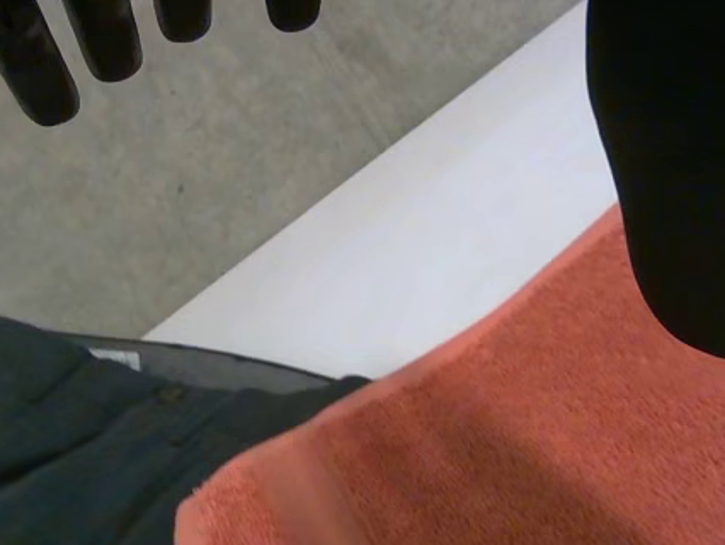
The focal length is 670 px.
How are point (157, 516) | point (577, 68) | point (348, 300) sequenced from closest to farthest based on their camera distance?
point (157, 516) < point (348, 300) < point (577, 68)

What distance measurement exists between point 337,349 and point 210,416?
0.290 feet

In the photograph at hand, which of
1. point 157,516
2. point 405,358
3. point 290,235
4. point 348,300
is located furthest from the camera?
point 290,235

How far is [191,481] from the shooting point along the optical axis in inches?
12.65

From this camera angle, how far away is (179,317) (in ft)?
2.23

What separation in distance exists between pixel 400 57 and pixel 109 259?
0.38m

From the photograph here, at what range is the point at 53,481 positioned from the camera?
0.34m

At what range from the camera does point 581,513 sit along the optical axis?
0.23 meters

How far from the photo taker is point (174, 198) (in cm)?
67.8

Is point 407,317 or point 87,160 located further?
point 87,160

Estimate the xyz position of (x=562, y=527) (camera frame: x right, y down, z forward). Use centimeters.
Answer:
(6.5, 8.4, 22.5)

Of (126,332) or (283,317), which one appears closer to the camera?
(283,317)

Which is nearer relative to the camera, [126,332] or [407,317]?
[407,317]

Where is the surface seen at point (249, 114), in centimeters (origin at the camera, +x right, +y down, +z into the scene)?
(-11.8, -16.3, 68.4)

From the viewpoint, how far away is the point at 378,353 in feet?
1.26

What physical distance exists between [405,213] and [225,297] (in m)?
0.21

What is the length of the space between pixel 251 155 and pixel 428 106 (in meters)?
0.20

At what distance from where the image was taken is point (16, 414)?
415 mm

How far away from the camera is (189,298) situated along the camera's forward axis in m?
0.71

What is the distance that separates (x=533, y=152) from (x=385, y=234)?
0.409 feet

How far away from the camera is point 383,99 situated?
2.382ft

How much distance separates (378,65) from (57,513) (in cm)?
55.0

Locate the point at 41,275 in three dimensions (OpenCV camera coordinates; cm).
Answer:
(-32.6, 0.3, 65.4)
